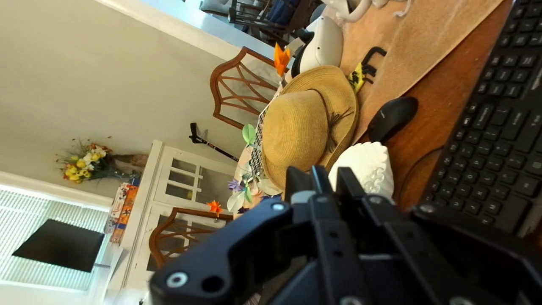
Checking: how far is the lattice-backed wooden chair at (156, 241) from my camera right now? Depth: 1.79 metres.
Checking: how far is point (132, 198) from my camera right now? Depth: 2.06 metres.
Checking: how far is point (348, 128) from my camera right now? Depth: 0.65 metres.
